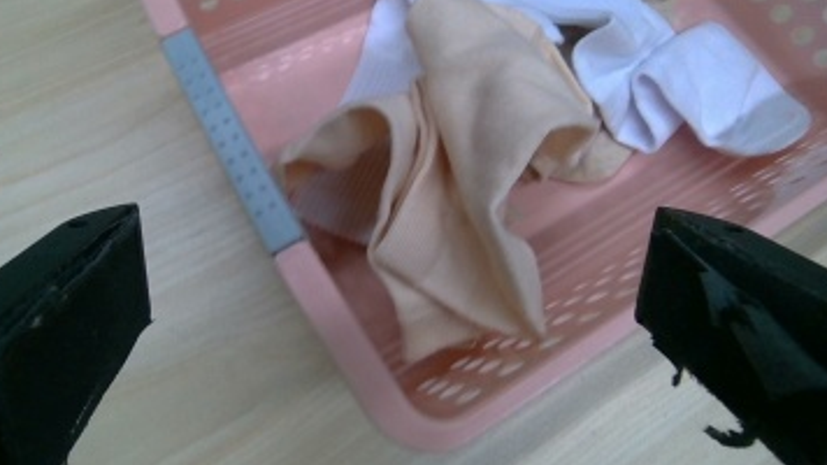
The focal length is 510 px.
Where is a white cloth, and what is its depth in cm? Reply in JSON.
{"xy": [598, 33], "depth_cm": 22.1}
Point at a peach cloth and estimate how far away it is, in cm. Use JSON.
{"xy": [470, 182], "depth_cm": 16.1}
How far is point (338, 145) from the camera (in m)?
0.18
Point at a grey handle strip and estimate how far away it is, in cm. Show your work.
Position in the image: (231, 138)
Endpoints: (215, 148), (248, 131)
Size in pixels = sqrt((248 - 215)^2 + (148 - 131)^2) = 37 px
True size ≈ 1.1 cm
Depth = focal length * true size / size in pixels = 510 * 1.1 / 37 = 15.2 cm
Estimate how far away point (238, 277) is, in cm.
21.9
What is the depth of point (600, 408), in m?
0.21
